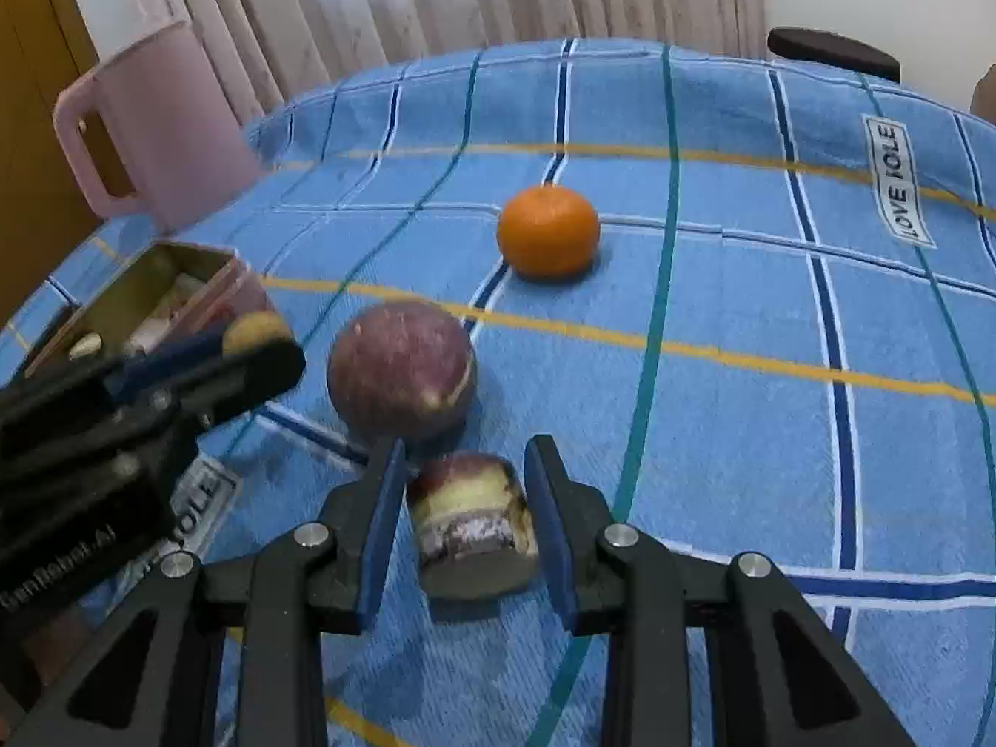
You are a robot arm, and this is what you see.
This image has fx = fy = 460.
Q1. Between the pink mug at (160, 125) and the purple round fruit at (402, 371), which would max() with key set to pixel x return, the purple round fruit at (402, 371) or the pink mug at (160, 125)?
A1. the purple round fruit

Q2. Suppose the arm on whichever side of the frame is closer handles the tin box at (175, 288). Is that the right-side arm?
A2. no

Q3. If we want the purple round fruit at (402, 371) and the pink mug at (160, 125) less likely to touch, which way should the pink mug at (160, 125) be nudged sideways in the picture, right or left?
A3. left

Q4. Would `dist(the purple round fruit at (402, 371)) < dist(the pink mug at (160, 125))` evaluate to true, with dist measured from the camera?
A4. yes

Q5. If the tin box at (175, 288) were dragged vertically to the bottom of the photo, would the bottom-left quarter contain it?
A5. yes

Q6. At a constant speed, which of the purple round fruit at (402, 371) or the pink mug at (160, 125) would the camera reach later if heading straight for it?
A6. the pink mug

